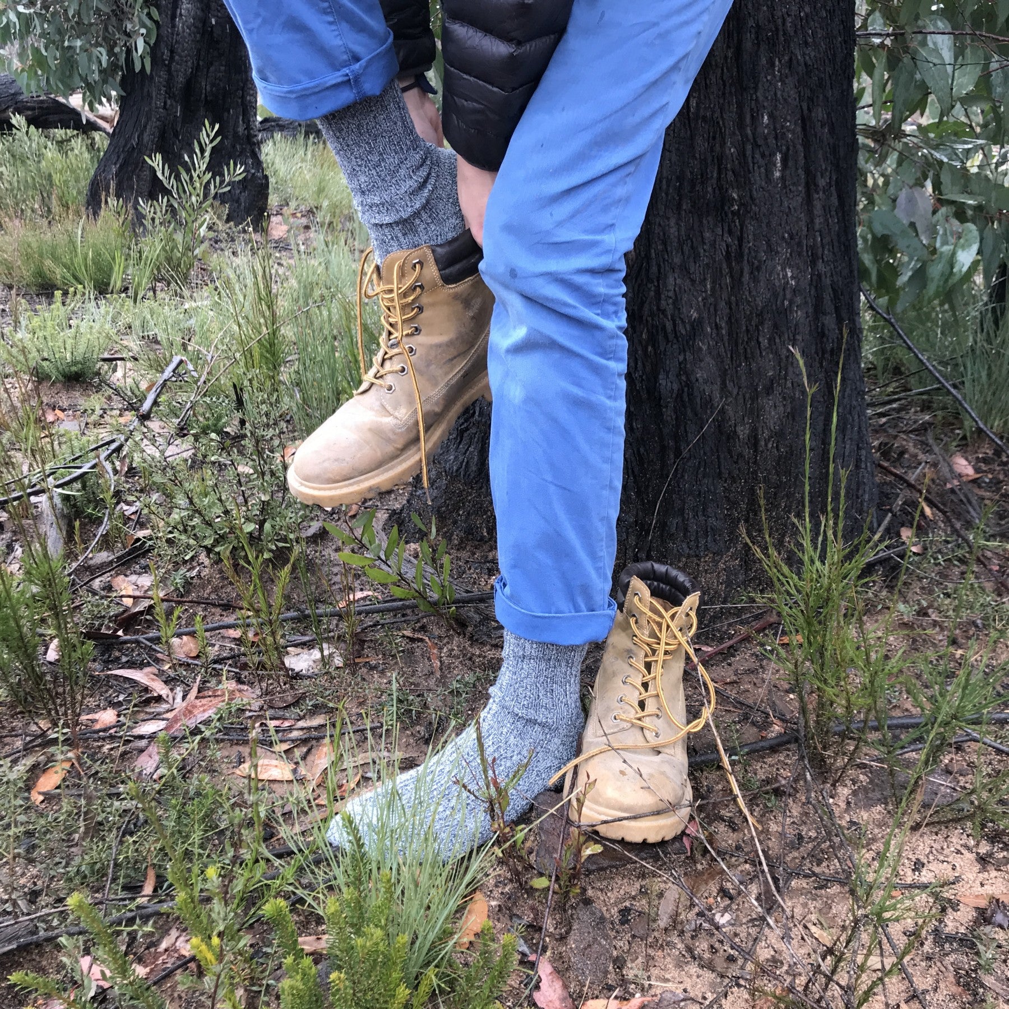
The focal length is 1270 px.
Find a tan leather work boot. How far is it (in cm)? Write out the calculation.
Location: (405, 376)
Edge pixels: (338, 504), (473, 241)
Apparent size = sqrt((473 - 338)^2 + (504 - 241)^2) = 296 px
Real size ≈ 31.4 cm
Distance = focal length * real size / apparent size = 1270 * 31.4 / 296 = 134.7 cm
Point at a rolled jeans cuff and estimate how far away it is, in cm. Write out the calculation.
Location: (331, 87)
Edge pixels: (267, 107), (398, 66)
Apparent size = sqrt((398 - 267)^2 + (107 - 66)^2) = 137 px
Real size ≈ 13.3 cm
Distance = focal length * real size / apparent size = 1270 * 13.3 / 137 = 123.3 cm
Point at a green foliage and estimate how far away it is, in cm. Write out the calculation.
Location: (827, 614)
Edge pixels: (799, 362), (842, 744)
Apparent size = sqrt((842 - 799)^2 + (744 - 362)^2) = 384 px
Real size ≈ 38.1 cm
Distance = focal length * real size / apparent size = 1270 * 38.1 / 384 = 126.0 cm
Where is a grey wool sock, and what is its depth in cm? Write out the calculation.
Location: (509, 741)
Edge pixels: (341, 847), (585, 649)
Apparent size = sqrt((585 - 341)^2 + (847 - 649)^2) = 314 px
Real size ≈ 30.5 cm
Distance = focal length * real size / apparent size = 1270 * 30.5 / 314 = 123.4 cm
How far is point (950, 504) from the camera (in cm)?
167.5
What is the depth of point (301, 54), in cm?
119.0
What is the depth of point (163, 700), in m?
1.393
